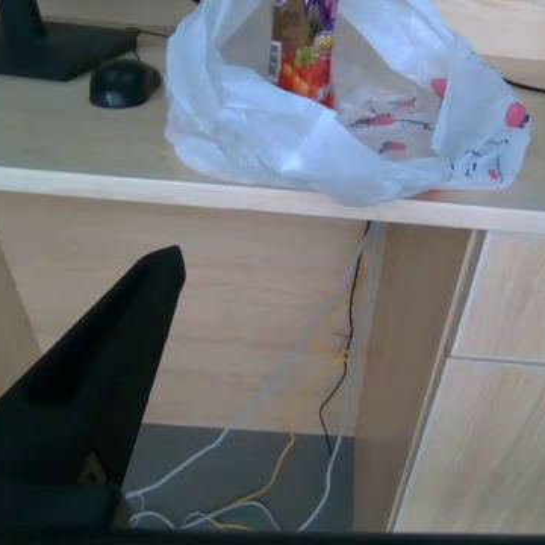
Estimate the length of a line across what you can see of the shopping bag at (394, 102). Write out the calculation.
True size ≈ 28.2 cm
Endpoints: (168, 102), (521, 102)
Size in pixels = 521 - 168 = 353 px
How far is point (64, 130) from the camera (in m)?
0.41
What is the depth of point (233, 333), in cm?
108.3
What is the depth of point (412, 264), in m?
0.60
